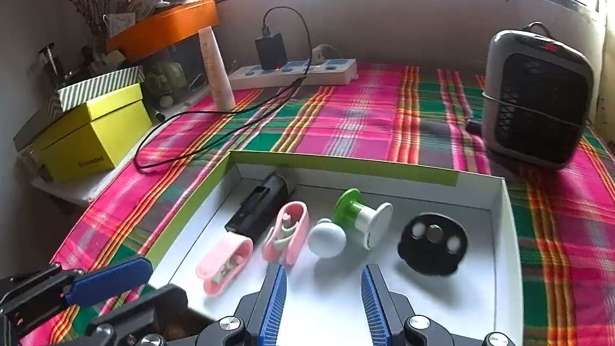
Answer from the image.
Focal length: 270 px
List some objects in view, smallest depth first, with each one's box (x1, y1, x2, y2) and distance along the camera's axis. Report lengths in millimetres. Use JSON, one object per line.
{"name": "black round object", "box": [397, 213, 468, 276], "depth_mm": 161}
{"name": "pink plastic clip", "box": [196, 232, 254, 296], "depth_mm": 168}
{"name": "white round knob", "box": [308, 218, 347, 259], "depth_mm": 174}
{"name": "green and white knob", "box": [332, 189, 393, 250], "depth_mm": 180}
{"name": "pink plastic clip", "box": [263, 201, 310, 266], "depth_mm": 184}
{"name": "white power strip", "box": [229, 59, 357, 90], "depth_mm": 395}
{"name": "black power adapter", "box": [255, 26, 288, 70], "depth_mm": 435}

